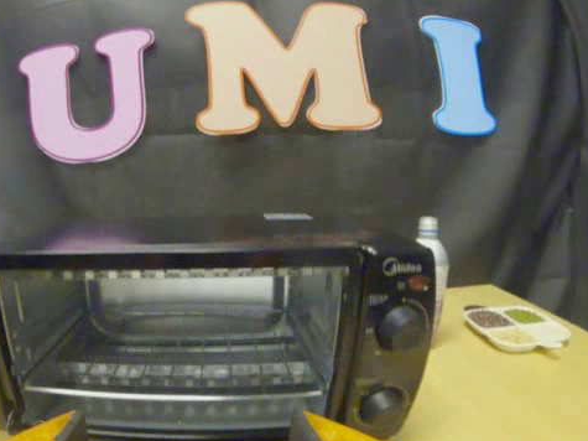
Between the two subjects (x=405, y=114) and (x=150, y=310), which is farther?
(x=405, y=114)

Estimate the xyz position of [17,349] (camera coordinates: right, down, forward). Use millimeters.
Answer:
(-209, 113, 244)

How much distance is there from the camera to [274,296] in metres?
0.482

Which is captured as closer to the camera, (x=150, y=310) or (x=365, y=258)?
(x=365, y=258)

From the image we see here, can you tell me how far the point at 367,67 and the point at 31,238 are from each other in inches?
26.82

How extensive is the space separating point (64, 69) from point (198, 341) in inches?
26.17

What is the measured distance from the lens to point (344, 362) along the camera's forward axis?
0.274 meters

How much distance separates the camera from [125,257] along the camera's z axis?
23.1 centimetres

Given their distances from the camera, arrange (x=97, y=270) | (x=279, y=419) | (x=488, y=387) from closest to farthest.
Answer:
(x=97, y=270), (x=279, y=419), (x=488, y=387)

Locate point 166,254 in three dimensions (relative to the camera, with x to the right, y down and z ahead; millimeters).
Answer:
(-77, 23, 237)

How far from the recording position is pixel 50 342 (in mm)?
301

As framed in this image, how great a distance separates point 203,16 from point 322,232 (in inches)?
23.79

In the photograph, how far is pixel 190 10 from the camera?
67.4cm

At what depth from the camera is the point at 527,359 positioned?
473 millimetres

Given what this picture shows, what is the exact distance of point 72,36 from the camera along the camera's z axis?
26.17 inches

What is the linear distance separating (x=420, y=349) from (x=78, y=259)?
24.8cm

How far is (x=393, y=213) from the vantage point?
0.786 metres

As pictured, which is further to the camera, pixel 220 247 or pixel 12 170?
pixel 12 170

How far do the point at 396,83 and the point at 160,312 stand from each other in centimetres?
64.4

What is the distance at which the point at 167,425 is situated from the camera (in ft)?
0.893

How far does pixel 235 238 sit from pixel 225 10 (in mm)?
626

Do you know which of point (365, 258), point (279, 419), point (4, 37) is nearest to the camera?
point (365, 258)

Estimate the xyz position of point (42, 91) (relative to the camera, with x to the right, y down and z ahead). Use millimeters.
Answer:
(-485, -323, 671)
